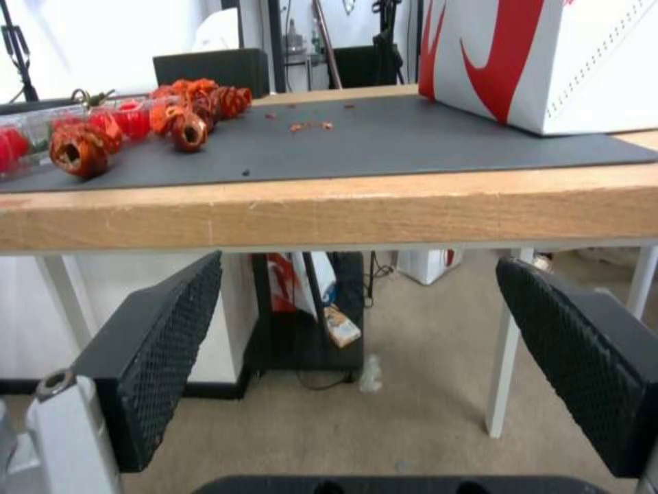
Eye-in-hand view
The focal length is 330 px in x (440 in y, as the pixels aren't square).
Point <508, 159> is at a depth of 20.5 cm.
Point <253, 248> lies at a distance from point <381, 47> of about 197.3 cm.
The distance between the camera and point <253, 248> comes out to 19.5 cm.
The real-world distance between point <448, 371> and point <508, 159> is approximately 107.5 cm.
Point <116, 275> has a depth from the camera of 99.6 cm.
Relative to the camera, point <381, 47> sits at a depth of 192.7 cm.
Of point <448, 371> and point <422, 299>, the one in front from the camera's view is point <448, 371>.
Point <242, 263> is at a depth of 121.9 cm.
